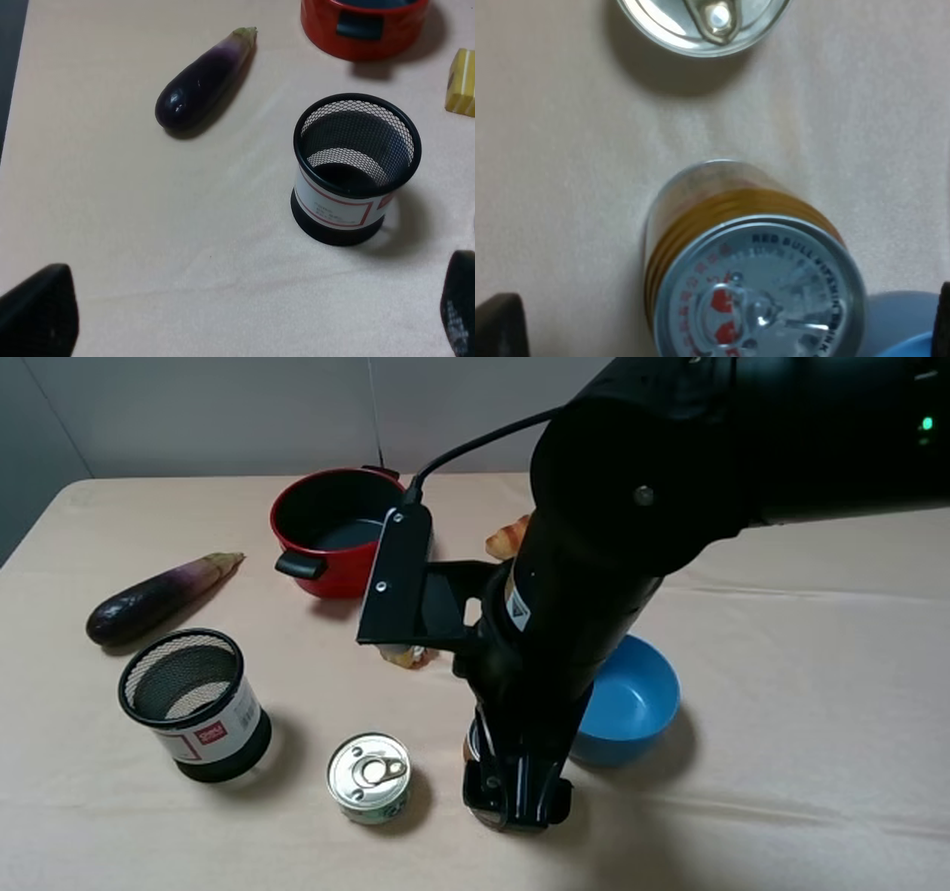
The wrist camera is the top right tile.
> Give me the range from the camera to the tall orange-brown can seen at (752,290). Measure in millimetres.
It's roughly 148 millimetres from the lens.
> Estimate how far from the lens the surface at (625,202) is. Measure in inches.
It's roughly 8.9 inches from the lens.
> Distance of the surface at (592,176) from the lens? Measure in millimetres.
Looks like 223 millimetres.
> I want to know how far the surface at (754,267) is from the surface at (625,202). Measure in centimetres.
roughly 9.3 centimetres
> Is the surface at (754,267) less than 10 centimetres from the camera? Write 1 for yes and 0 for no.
0
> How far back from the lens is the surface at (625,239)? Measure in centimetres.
22.8 centimetres or so.
